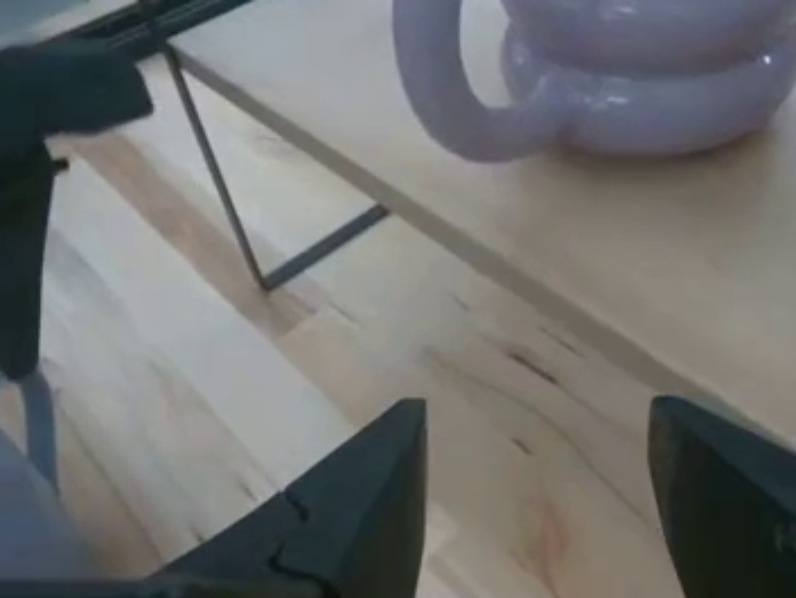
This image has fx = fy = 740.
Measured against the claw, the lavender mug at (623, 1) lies right.
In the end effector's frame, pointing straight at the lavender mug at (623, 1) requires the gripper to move up.
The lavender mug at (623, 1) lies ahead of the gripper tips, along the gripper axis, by 10 centimeters.
